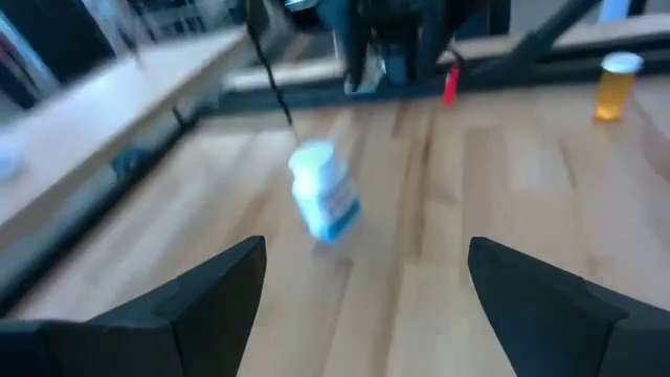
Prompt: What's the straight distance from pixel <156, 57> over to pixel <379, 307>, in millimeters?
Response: 409mm

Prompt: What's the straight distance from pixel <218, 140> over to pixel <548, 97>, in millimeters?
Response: 457mm

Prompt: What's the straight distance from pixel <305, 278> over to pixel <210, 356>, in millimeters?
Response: 229mm

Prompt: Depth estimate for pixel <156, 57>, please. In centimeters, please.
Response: 43.1cm

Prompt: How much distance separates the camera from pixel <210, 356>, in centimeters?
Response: 7.1cm

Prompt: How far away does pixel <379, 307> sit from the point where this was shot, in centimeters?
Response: 25.8cm

